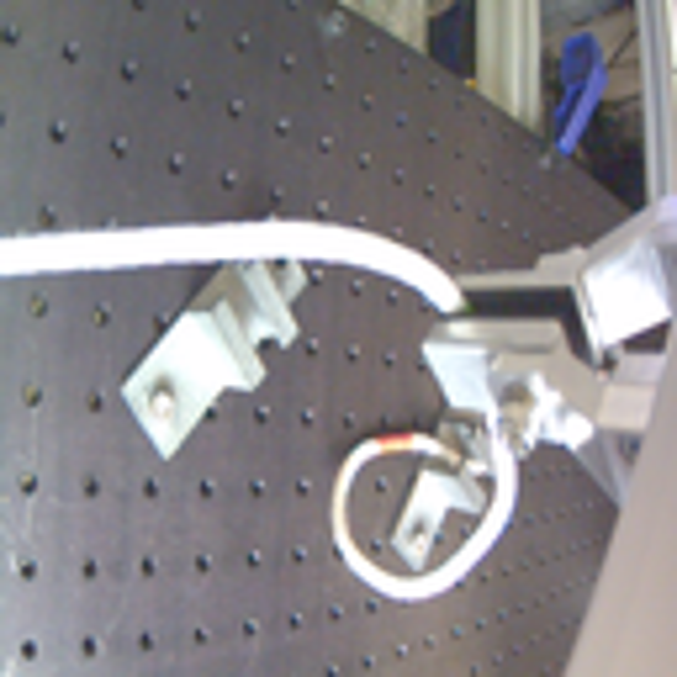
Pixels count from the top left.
Relative to the camera, point (x=145, y=161) sits at a depth of twenty-two centimetres.
Between point (x=351, y=357) and point (x=71, y=203), the lens is nearest to point (x=71, y=203).
The distance separating point (x=161, y=87) and point (x=71, y=203) is roughly five centimetres.
The z-distance from the camera to the fixture at (x=214, y=346) is twenty-two centimetres.
A straight line from point (x=134, y=584) to the fixture at (x=214, y=346) would be eight centimetres long.
